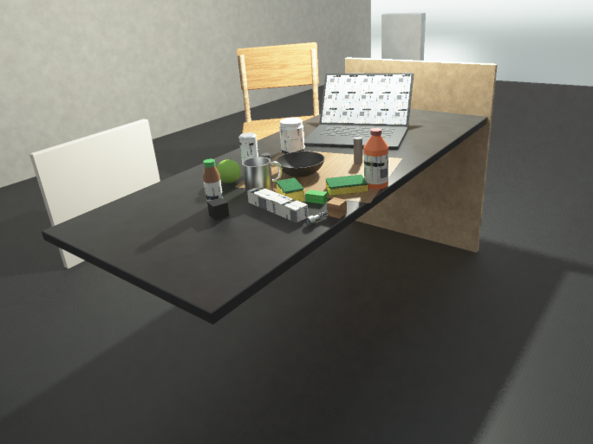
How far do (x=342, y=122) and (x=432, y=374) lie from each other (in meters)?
0.986

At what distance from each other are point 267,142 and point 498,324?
107.2cm

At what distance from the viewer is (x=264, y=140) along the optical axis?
75.12 inches

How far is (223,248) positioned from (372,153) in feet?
1.635

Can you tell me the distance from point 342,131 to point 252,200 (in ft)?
2.158

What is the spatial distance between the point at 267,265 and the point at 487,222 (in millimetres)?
1746

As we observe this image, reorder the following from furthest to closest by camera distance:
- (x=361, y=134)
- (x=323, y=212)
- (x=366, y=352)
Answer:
(x=361, y=134) > (x=366, y=352) > (x=323, y=212)

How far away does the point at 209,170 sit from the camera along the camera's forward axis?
1.324m

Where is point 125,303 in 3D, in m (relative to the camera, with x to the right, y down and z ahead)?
(-0.712, 0.338, 2.088)

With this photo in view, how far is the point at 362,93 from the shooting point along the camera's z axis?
6.459 feet

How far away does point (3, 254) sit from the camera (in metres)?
2.545

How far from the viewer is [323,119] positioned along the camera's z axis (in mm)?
2006

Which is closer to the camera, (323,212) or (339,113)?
(323,212)

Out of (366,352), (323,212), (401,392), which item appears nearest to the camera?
(323,212)

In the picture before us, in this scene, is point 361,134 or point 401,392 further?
point 361,134

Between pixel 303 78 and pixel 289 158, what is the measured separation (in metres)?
1.222

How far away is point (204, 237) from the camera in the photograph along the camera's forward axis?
4.036 feet

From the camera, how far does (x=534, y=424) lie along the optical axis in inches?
56.14

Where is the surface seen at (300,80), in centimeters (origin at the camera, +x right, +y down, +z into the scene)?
(2.1, -76.7, 269.3)

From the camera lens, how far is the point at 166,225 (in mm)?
1305

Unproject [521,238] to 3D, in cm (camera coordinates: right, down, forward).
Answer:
(104.5, 7.6, 234.6)

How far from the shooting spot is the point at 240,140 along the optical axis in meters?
1.514

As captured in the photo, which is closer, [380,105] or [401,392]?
[401,392]
